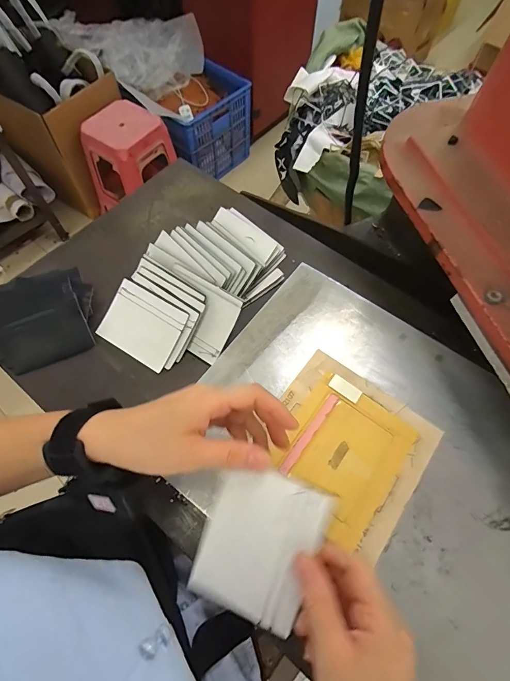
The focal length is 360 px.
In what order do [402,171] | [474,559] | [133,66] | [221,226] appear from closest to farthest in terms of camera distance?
[474,559] → [402,171] → [221,226] → [133,66]

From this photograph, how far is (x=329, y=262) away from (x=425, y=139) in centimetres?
19.2

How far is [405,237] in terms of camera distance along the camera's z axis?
0.590 m

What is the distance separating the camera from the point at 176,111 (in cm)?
169.1

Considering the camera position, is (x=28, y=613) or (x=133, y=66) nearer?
(x=28, y=613)

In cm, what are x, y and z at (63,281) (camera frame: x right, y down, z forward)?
(-25.1, -7.8, 46.7)

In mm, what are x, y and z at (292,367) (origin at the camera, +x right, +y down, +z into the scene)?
(45, 32, 426)

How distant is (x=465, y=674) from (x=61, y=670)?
12.62 inches

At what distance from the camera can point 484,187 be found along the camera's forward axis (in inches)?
16.25

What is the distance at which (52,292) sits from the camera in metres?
0.460

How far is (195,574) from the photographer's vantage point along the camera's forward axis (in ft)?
0.921

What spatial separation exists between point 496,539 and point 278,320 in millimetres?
321

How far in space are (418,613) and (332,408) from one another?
0.195m

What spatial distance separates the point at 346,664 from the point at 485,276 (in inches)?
13.93

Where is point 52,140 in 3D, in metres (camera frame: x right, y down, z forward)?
(-0.859, -0.850, 1.510)

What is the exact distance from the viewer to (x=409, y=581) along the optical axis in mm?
333

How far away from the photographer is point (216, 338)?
449mm

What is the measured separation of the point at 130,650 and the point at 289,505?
0.134 metres

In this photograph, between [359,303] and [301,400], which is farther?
[359,303]

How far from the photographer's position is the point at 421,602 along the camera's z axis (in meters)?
0.326

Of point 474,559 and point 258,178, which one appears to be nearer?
point 474,559

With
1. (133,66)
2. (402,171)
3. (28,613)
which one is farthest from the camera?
(133,66)

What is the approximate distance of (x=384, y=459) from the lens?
356mm
